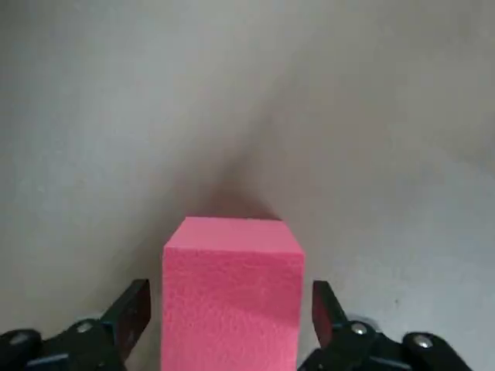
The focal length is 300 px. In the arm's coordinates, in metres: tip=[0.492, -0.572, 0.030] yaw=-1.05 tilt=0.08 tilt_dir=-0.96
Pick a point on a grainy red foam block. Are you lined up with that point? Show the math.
Grainy red foam block: at (233, 294)
Going straight down, the gripper lands at: (232, 287)
Error right in the image ~ 0.000 m
Error up in the image ~ 0.016 m, after correcting for the viewing angle (in raw pixels, the point is below the landing spot)
Image right, in the arm's axes = (cos(yaw), sin(yaw)) = (cos(-1.05), sin(-1.05)) = (0.498, -0.867)
Image up, in the arm's axes = (-sin(yaw), cos(yaw)) = (0.867, 0.498)
Move = error right * image right + error up * image up = 0.000 * (0.498, -0.867) + 0.016 * (0.867, 0.498) = (0.014, 0.008) m
New position = tip + move = (0.492, -0.572) + (0.014, 0.008) = (0.506, -0.564) m
Length of the move = sqrt(0.014**2 + 0.008**2) = 0.016 m
Lined up (within 0.02 m)? 0.016 < 0.02, so yes
